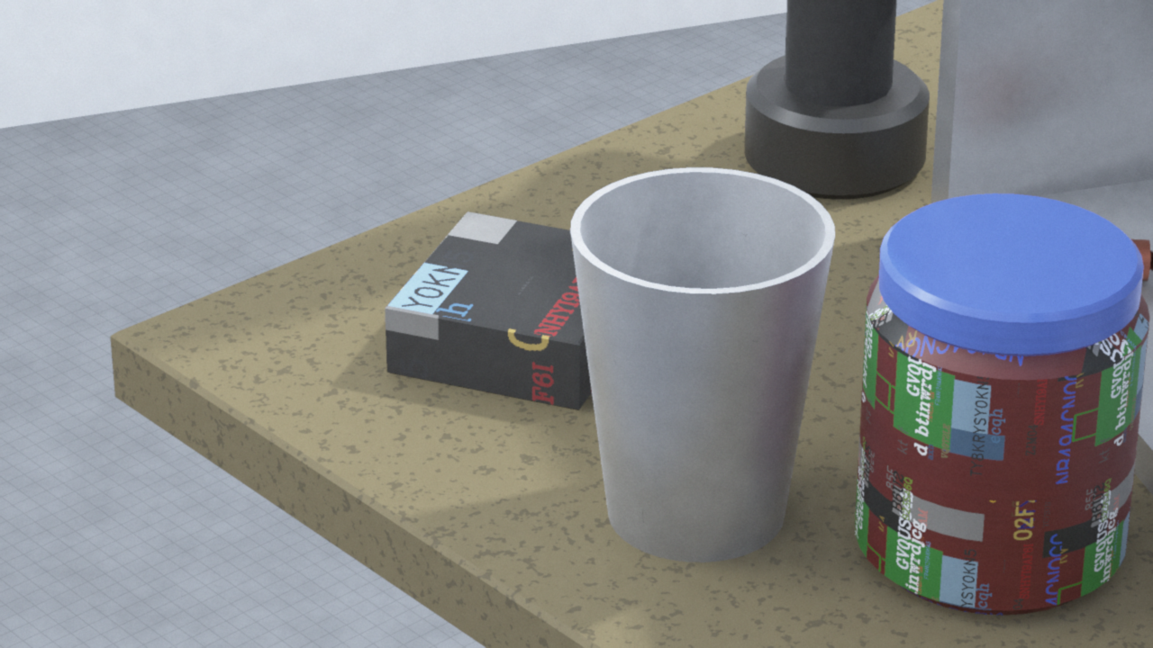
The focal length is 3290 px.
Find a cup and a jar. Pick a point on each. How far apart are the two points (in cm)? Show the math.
Cup: at (700, 353), depth ≈ 102.0 cm
Jar: at (1001, 403), depth ≈ 99.9 cm
Offset across the image ≈ 9.2 cm
Depth offset = 102.0 − 99.9 = 2.1 cm
Total distance = √(offset across the image² + depth offset²) = √(9.2² + 2.1²) = 9.4 cm
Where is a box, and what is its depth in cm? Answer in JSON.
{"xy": [494, 314], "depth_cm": 115.5}
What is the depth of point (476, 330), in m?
1.151
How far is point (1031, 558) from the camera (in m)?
1.028
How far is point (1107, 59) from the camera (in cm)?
123.7
